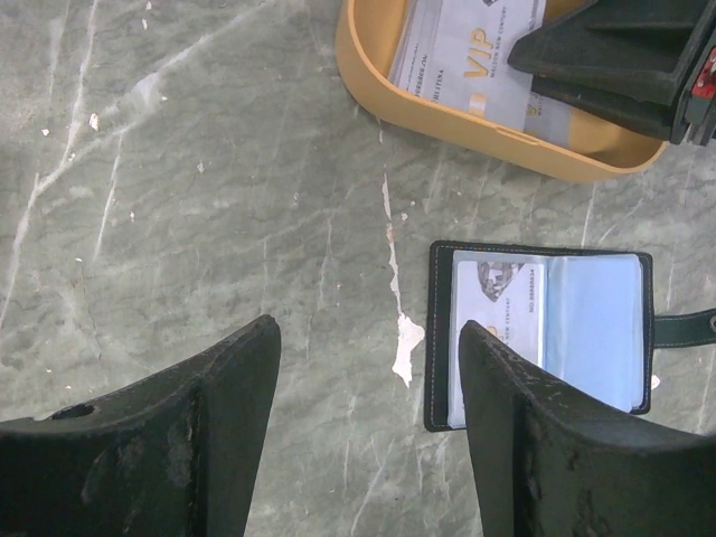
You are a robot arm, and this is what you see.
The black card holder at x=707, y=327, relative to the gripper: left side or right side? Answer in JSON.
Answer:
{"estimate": "right"}
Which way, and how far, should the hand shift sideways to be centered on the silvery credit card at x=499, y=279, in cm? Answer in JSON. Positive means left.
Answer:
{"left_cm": -6.8}
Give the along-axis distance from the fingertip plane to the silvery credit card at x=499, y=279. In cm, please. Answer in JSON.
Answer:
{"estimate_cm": 8.8}
